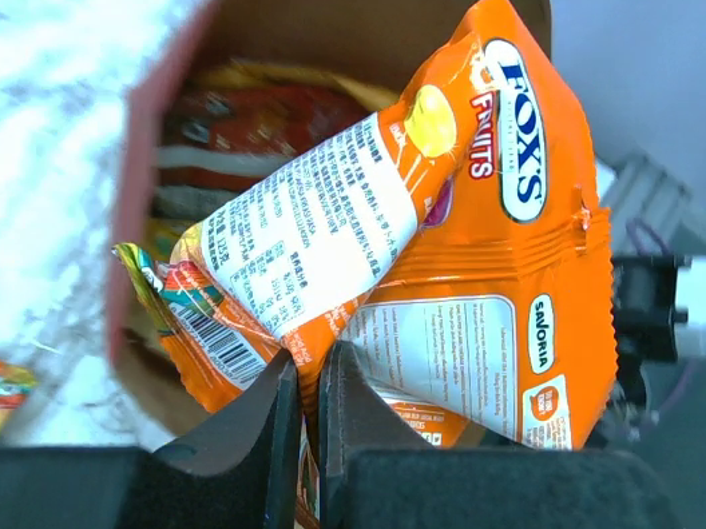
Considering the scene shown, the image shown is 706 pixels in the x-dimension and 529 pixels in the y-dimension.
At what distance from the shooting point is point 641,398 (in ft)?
1.645

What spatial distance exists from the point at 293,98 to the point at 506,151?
285 millimetres

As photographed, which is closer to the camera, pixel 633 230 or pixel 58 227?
pixel 58 227

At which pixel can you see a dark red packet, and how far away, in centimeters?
[257,127], 38.8 centimeters

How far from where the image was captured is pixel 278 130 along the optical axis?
39.0cm

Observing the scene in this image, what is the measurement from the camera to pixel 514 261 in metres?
0.132

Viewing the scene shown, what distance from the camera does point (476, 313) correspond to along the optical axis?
0.447ft

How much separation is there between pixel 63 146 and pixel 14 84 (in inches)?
3.03

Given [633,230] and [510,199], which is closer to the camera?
[510,199]

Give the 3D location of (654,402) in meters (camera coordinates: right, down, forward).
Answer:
(0.306, 0.141, 0.528)

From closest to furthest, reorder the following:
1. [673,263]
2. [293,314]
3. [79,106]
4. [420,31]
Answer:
1. [293,314]
2. [420,31]
3. [673,263]
4. [79,106]

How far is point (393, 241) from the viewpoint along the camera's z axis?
11.9 centimetres

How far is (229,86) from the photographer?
37.6 cm

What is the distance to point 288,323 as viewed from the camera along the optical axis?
0.395 ft

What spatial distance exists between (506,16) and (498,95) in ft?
0.072

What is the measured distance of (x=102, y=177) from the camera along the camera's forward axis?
1.509ft

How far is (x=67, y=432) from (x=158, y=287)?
0.304 m

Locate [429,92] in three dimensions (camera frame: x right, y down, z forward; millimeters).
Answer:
(17, -38, 119)
